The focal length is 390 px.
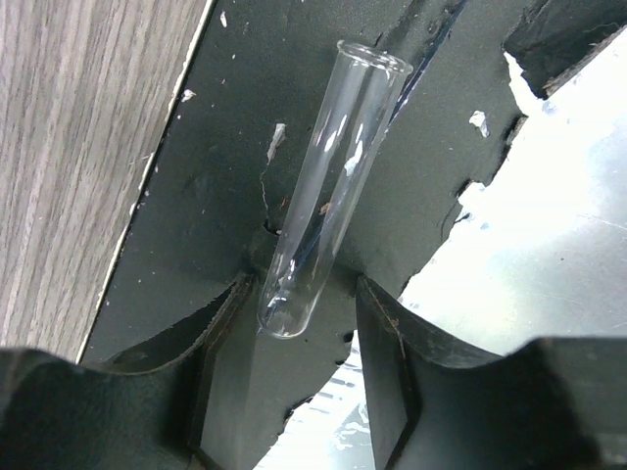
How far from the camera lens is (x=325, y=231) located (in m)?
0.14

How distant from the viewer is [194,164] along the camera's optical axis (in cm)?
12.6

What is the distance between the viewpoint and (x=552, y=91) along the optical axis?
0.10 meters

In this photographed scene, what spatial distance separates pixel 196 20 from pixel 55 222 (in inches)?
3.30

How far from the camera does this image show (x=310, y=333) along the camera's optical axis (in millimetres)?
165

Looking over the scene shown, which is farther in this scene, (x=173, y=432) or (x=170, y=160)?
(x=170, y=160)

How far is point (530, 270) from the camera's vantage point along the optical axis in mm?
159

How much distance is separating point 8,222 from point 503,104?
0.17 metres

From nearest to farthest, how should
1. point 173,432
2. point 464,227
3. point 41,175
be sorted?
point 173,432 → point 41,175 → point 464,227

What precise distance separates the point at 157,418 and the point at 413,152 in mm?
107

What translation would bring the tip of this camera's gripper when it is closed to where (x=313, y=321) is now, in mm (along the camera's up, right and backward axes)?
(-17, 3, -13)

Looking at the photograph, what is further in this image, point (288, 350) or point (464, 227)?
point (288, 350)

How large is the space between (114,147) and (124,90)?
1.9 cm

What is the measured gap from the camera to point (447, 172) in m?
0.13

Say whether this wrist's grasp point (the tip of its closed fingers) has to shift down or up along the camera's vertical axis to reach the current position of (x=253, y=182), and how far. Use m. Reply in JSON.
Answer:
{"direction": "up", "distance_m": 0.037}

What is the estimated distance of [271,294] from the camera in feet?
0.49

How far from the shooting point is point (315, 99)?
0.12 metres

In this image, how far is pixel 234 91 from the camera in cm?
11.6

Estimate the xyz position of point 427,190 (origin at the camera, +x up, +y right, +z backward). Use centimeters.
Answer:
(1.6, 4.0, -13.6)

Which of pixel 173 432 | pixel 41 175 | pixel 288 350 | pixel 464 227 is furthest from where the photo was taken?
pixel 288 350

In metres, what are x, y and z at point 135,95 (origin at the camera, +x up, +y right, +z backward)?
(0.042, -0.053, -0.114)

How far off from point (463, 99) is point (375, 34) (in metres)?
0.03

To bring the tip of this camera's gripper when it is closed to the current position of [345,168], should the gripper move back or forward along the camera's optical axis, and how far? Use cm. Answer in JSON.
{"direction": "back", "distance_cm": 2.0}

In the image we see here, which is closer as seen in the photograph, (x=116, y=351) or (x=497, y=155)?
(x=497, y=155)

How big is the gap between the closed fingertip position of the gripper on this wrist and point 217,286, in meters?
0.04

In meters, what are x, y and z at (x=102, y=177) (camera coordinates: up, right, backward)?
(0.020, -0.070, -0.126)
